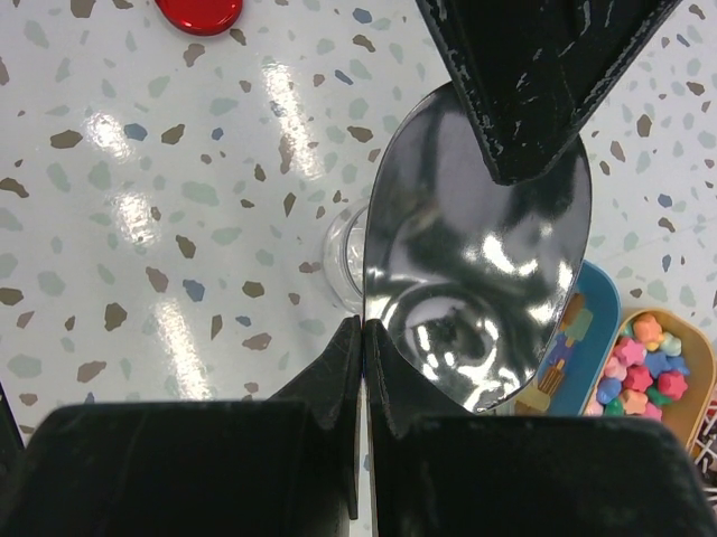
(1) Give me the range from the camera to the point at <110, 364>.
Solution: That's 0.308 m.
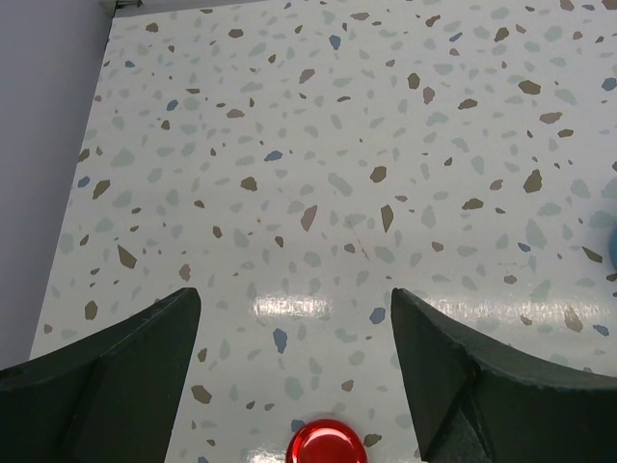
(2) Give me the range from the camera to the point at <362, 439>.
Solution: That's 0.302 m.
